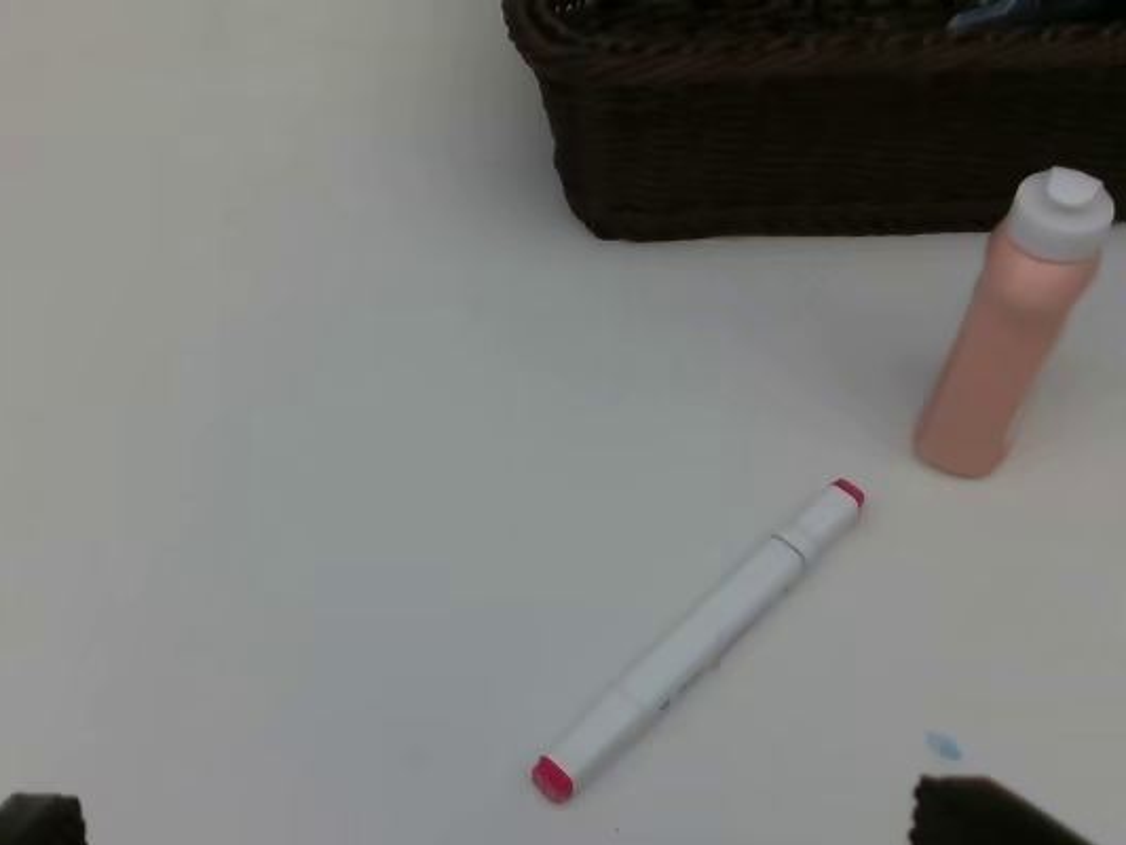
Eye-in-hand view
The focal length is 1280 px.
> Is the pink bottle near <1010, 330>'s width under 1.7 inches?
yes
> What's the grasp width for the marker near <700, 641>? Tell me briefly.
0.6 inches
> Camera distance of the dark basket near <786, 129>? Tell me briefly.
Somewhere near 17.7 inches.
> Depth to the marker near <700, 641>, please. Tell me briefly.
15.1 inches from the camera.
